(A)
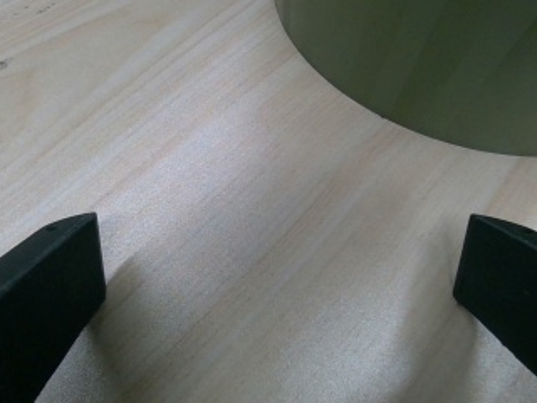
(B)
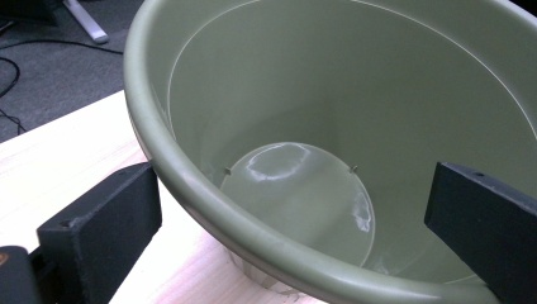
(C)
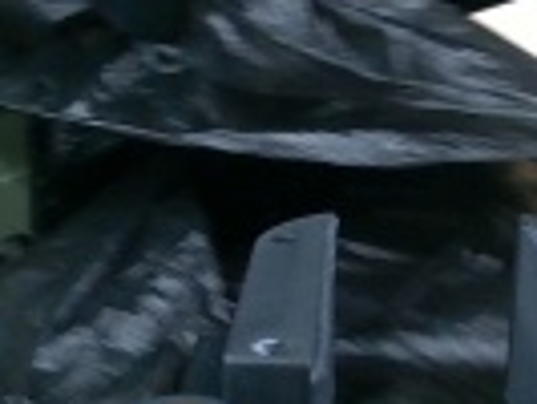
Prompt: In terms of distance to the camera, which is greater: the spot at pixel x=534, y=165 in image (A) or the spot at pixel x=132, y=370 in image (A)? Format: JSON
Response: {"result": "spot at pixel x=534, y=165 in image (A)"}

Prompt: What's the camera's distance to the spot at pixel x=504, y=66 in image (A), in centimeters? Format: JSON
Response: {"result_cm": 9.6}

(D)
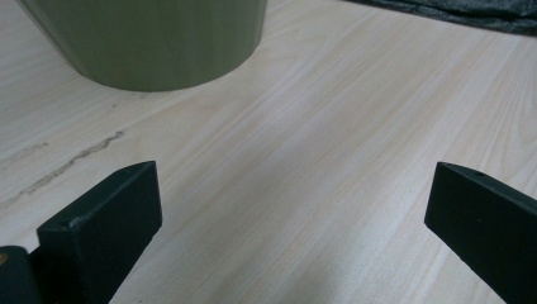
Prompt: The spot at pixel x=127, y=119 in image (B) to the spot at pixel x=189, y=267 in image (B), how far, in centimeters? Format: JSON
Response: {"result_cm": 19.4}

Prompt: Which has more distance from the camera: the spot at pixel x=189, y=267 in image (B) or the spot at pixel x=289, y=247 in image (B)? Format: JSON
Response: {"result": "spot at pixel x=189, y=267 in image (B)"}

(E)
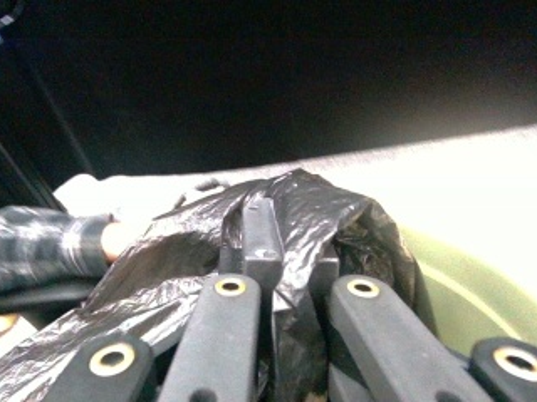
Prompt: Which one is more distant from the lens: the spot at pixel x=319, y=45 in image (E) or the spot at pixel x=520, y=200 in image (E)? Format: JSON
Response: {"result": "spot at pixel x=319, y=45 in image (E)"}

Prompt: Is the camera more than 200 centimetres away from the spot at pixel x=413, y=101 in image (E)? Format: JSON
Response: {"result": false}

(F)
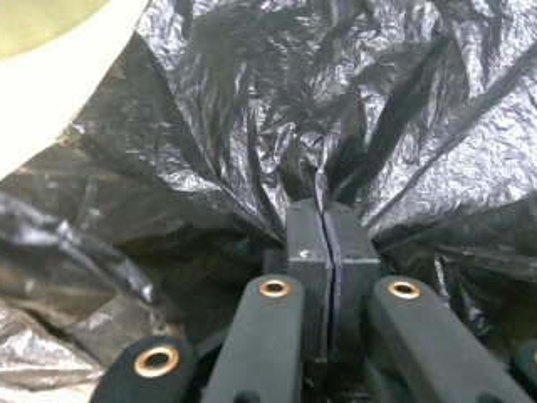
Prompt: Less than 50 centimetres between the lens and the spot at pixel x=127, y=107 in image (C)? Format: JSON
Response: {"result": true}

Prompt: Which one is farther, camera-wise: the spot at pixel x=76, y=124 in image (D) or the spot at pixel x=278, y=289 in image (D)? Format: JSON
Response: {"result": "spot at pixel x=76, y=124 in image (D)"}

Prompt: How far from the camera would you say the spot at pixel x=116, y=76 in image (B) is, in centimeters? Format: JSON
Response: {"result_cm": 129.8}

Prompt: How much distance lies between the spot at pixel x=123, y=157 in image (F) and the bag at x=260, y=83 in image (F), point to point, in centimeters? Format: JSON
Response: {"result_cm": 6.0}

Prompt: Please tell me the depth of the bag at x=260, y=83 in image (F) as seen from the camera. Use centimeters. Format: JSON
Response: {"result_cm": 14.6}

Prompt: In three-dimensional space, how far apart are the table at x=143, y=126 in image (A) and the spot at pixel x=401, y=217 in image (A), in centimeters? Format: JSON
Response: {"result_cm": 8.8}

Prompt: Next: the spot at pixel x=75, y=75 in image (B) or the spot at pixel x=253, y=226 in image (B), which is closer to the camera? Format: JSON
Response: {"result": "spot at pixel x=253, y=226 in image (B)"}

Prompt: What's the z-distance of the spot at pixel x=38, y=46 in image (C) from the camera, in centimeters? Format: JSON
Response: {"result_cm": 19.4}

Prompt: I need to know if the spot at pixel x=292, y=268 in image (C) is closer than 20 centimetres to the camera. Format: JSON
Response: {"result": true}

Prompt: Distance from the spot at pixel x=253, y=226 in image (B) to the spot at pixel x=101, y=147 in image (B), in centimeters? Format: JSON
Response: {"result_cm": 30.1}

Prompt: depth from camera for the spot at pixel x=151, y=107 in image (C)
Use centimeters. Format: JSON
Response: {"result_cm": 18.7}

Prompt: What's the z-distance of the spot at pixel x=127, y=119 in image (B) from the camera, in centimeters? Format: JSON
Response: {"result_cm": 33.1}

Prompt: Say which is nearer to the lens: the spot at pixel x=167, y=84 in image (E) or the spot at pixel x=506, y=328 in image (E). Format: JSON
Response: {"result": "spot at pixel x=506, y=328 in image (E)"}

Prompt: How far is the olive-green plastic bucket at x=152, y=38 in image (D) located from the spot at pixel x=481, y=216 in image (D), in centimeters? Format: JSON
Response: {"result_cm": 16.7}

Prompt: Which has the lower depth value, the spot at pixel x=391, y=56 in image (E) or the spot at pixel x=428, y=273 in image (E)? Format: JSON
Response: {"result": "spot at pixel x=428, y=273 in image (E)"}

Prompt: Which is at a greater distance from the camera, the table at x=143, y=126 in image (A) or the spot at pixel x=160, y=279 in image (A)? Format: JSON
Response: {"result": "table at x=143, y=126 in image (A)"}

